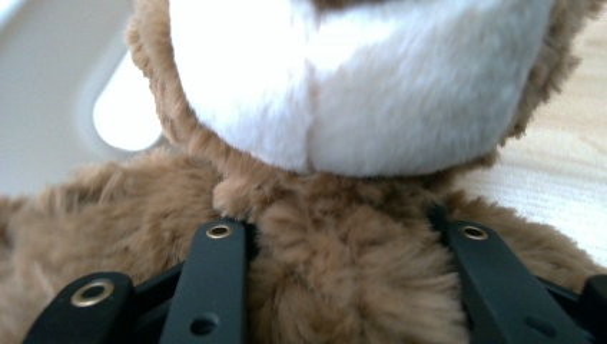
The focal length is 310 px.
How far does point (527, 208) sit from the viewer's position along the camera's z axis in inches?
5.96

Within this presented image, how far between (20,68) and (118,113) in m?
0.033

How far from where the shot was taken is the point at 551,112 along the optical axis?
16.6 centimetres

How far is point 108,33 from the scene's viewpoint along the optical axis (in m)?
0.111

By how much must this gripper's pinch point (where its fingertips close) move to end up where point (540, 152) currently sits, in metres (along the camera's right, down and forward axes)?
(0.114, -0.019, 0.047)

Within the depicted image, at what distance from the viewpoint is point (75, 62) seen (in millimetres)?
102

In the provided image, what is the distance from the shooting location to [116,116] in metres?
0.119

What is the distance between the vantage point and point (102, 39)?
109 mm

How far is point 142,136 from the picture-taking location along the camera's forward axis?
13.0 centimetres

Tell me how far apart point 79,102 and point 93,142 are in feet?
0.046

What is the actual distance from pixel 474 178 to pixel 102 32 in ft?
0.591

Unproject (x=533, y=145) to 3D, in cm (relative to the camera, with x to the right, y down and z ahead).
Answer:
(12.2, -1.4, 16.2)

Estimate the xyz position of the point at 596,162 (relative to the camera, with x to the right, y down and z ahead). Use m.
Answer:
(0.142, -0.005, 0.149)

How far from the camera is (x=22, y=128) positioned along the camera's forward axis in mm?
91

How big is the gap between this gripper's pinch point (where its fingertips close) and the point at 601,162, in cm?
14.1

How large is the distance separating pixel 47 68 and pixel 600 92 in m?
0.244

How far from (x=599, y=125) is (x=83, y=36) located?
0.230 meters

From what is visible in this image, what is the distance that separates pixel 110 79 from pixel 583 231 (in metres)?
0.209

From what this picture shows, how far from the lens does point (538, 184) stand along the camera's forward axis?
15.4 centimetres

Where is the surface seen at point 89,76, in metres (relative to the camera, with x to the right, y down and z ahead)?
(-0.074, -0.033, 0.107)
